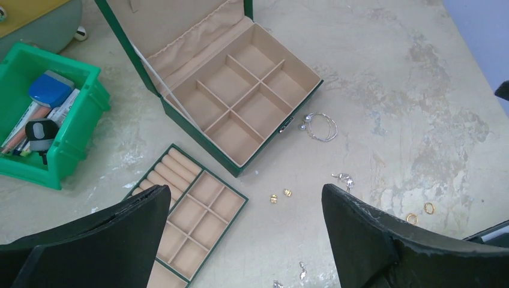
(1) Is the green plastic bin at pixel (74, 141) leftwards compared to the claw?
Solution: yes
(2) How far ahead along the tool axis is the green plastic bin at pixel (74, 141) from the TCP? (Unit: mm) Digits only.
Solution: 173
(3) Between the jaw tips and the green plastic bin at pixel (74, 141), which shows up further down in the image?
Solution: the jaw tips
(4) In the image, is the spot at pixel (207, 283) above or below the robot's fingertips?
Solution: below
